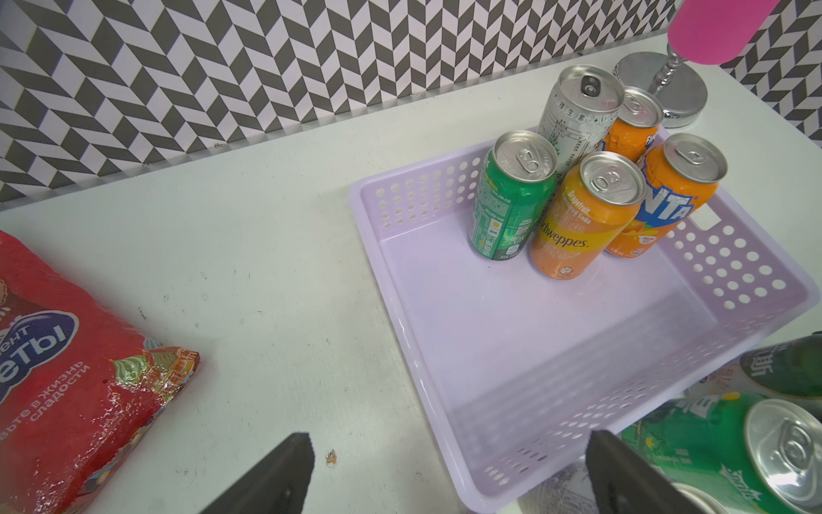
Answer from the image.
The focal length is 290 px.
Query: Would shoving the lavender basket near (537, 359) rightward bring it closer to the middle of the picture?
A: no
B: yes
Result: A
Query: Would a small move of the gripper to the camera's left take it farther from the silver-white can near (586, 99)?
A: no
B: yes
Result: B
